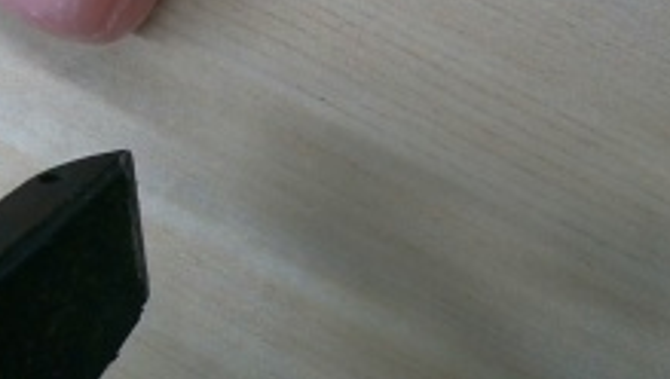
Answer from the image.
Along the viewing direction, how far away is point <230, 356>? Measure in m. 0.129 m.
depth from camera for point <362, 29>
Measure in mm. 115 mm.
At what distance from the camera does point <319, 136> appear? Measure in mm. 120 mm.
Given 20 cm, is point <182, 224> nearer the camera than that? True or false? True.
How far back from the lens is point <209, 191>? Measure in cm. 12.4 cm.
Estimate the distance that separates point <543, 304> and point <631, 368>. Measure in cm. 2.0 cm.
